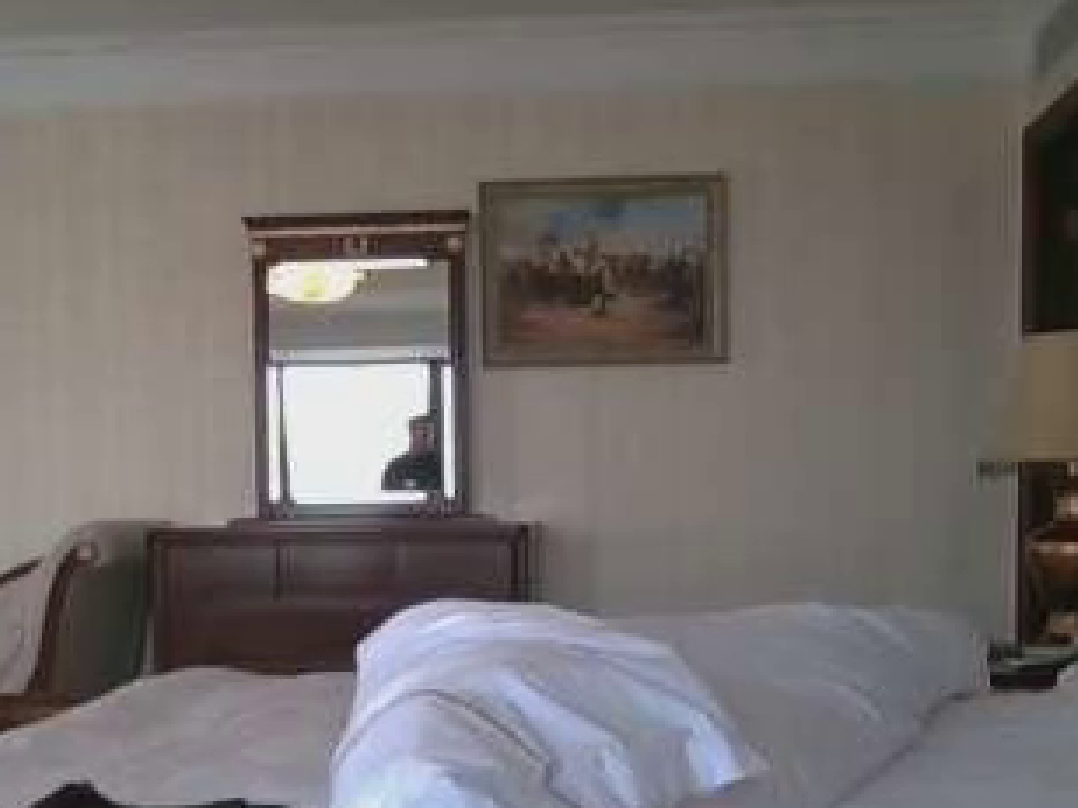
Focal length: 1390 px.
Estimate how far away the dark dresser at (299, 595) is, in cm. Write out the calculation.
True span ≈ 109.2 cm
Endpoints: (156, 600), (531, 587)
Span in the image = √((531 − 156)² + (600 − 587)²) = 375 px
Distance from the camera = focal length × true span / span in the image = 1390 × 109.2 / 375 = 404.8 cm
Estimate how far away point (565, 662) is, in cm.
119.2
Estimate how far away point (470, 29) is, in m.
4.267
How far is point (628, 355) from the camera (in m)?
4.308
